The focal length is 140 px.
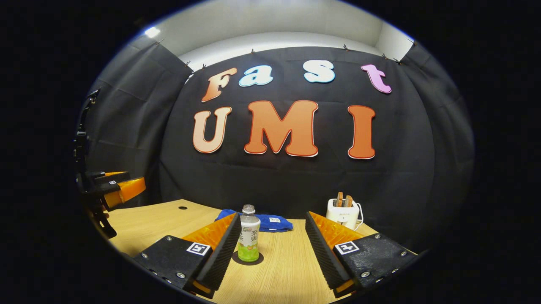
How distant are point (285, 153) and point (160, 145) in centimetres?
98.7

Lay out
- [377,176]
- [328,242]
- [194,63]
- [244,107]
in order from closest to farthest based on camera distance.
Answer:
[328,242], [377,176], [244,107], [194,63]

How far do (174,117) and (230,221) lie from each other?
122.1 cm

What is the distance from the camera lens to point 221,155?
0.753 metres

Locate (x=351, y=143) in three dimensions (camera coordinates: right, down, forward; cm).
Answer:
(40.6, -7.0, 60.4)

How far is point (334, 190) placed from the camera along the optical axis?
0.616 metres

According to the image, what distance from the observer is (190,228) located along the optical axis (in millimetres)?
414

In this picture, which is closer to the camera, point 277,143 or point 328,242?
point 328,242

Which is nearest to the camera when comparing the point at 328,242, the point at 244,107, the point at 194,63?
the point at 328,242

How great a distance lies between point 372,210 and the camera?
21.08 inches

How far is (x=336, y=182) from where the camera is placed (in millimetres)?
614

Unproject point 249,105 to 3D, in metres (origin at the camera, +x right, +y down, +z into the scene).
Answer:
(-0.132, -0.340, 0.758)

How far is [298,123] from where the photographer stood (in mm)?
678

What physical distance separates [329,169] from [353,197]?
0.229 meters

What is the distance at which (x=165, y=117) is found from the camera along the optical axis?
88.6 centimetres

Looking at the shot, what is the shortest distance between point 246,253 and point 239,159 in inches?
21.41

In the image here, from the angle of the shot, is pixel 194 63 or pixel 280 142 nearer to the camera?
pixel 280 142

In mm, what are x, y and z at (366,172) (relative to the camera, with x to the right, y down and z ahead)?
(490, 100, 572)

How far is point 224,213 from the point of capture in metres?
0.602

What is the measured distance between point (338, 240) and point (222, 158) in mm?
756

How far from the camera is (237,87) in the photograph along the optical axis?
2.680 ft

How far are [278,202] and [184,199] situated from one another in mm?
663
